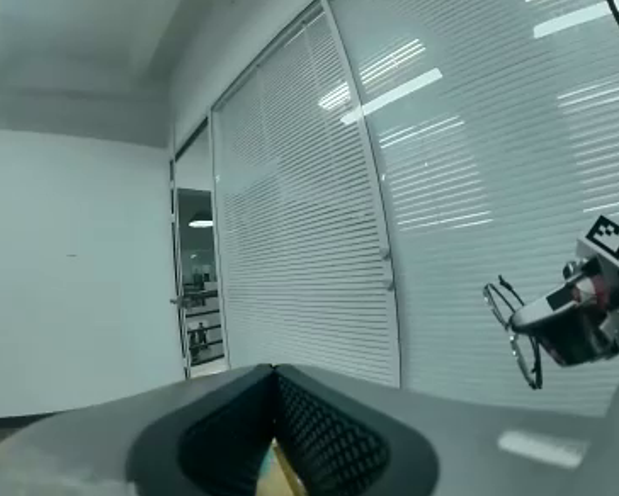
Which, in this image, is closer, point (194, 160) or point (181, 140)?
point (181, 140)

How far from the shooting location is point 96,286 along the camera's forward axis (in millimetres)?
1702

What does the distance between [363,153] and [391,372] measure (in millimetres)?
775

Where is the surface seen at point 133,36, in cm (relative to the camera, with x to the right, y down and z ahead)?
(-157.5, -201.0, 158.0)

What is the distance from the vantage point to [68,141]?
5.142ft

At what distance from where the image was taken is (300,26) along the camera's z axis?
99.6cm

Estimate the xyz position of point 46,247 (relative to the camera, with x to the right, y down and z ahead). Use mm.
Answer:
(-2093, 37, 1418)

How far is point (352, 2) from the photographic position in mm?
821

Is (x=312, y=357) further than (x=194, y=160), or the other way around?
(x=194, y=160)

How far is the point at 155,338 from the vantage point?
2038mm

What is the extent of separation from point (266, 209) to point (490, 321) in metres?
1.042

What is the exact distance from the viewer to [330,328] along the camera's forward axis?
1042 mm

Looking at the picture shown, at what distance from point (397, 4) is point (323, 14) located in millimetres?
362

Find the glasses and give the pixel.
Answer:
[505,313]

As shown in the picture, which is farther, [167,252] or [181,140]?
[167,252]

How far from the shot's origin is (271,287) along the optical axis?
1.290m

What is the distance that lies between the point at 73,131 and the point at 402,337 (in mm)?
2895

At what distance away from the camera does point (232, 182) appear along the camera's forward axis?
1.485 meters
